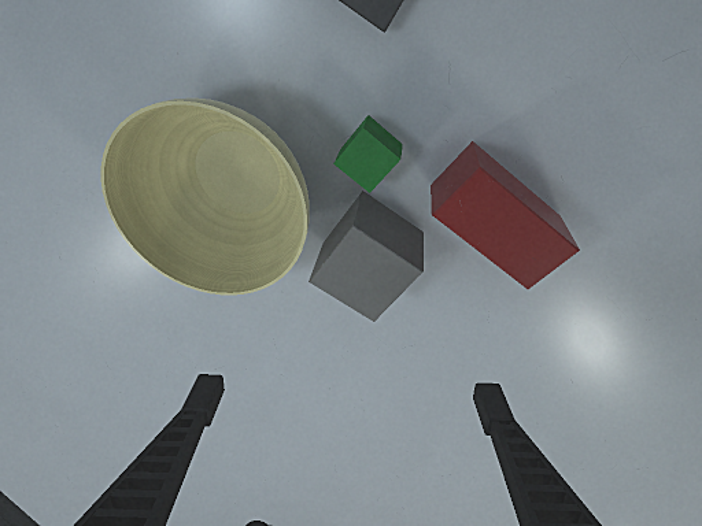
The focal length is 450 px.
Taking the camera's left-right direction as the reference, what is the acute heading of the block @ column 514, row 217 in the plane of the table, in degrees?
approximately 37 deg
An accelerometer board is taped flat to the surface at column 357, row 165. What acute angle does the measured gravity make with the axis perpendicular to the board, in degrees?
approximately 0 deg
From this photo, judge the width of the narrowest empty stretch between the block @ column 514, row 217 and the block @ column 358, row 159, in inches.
approximately 1 inch
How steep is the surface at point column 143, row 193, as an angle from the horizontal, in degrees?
approximately 65 deg
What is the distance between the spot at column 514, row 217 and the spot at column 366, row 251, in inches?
approximately 3 inches
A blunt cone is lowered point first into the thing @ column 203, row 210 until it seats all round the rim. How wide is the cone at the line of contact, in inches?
approximately 4 inches
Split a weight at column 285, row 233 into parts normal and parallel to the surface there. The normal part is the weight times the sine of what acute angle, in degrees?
approximately 32 deg
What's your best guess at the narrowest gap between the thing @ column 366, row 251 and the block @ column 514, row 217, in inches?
approximately 1 inch
